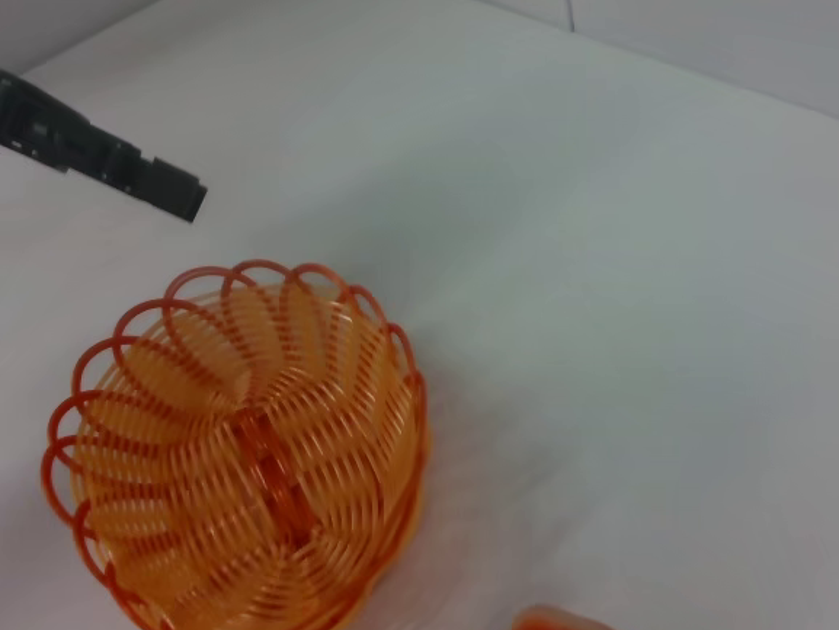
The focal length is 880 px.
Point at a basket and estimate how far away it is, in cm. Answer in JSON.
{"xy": [243, 457], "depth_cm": 33.5}
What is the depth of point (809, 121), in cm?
42.2
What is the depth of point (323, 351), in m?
0.35
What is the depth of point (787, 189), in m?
0.39
